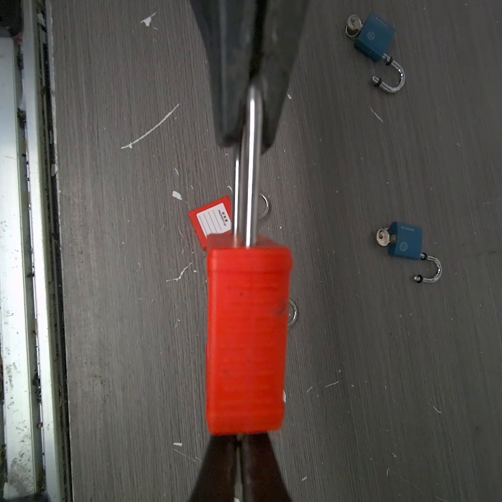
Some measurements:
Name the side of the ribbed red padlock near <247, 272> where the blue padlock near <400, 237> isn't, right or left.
left

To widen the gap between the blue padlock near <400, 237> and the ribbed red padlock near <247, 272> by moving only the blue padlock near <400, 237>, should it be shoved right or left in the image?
right

